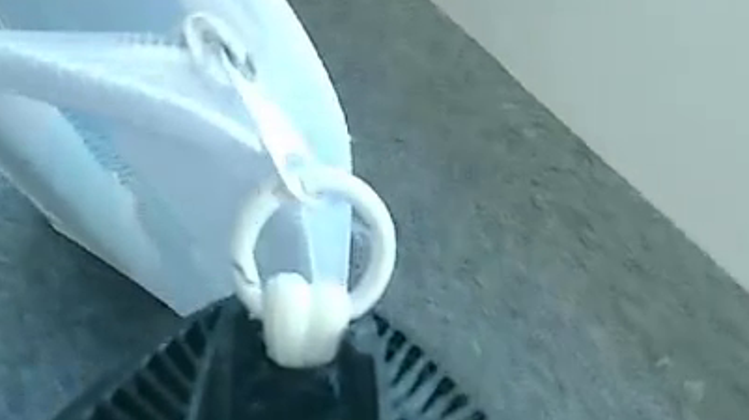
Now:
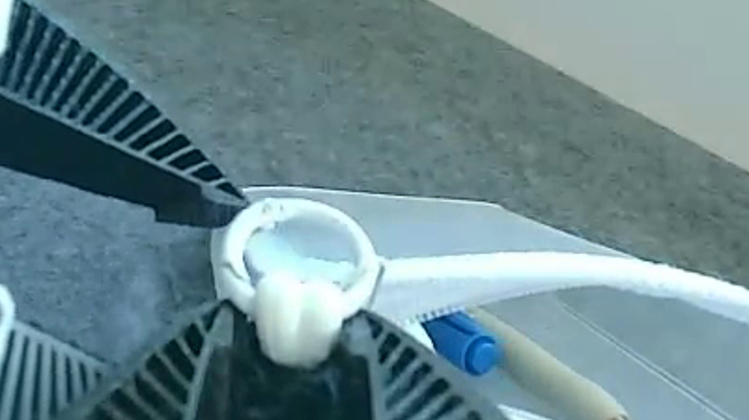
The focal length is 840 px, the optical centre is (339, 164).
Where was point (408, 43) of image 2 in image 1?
[579, 215]
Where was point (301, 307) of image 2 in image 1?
moved
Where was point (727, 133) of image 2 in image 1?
out of view
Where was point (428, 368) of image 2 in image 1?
on the gripper
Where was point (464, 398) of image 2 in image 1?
on the gripper
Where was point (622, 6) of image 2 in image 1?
out of view
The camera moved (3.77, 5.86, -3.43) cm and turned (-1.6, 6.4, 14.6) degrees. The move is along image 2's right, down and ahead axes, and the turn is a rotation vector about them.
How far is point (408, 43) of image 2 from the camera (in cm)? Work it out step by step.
Same point in image 1: (579, 215)
Lens distortion: small
With the camera's turn undone = (579, 215) rotated by (1.6, -6.4, -14.6) degrees = (483, 142)
Shift in y = 142 - 43 = 99 px
Pixels from centre = 142 - 164 = -22 px
Depth = (focal length * move down - pixels from centre * move ahead) / shift = (840 * 5.86 - (-22) * (-3.43)) / 99 = (4922.4 - 75.46) / 99 = 4846.94 / 99 = 49.0 cm
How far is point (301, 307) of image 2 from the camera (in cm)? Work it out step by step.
Same point in image 1: it moved, so can't triangulate
Estimated depth ≈ 12.1 cm
